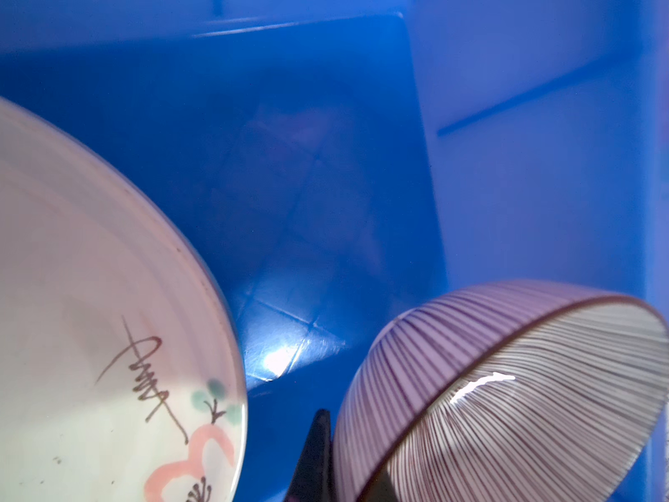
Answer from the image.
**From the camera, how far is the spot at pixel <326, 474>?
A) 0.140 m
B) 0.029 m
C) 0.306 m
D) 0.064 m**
D) 0.064 m

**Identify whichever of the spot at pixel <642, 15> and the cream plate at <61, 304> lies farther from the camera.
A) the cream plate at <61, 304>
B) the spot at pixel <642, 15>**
A) the cream plate at <61, 304>

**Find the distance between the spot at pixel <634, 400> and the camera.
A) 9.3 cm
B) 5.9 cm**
A) 9.3 cm

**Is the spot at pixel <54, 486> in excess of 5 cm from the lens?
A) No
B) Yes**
B) Yes

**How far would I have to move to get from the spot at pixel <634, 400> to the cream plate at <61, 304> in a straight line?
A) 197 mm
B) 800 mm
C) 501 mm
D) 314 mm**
A) 197 mm

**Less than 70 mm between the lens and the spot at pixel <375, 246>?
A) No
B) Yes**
A) No

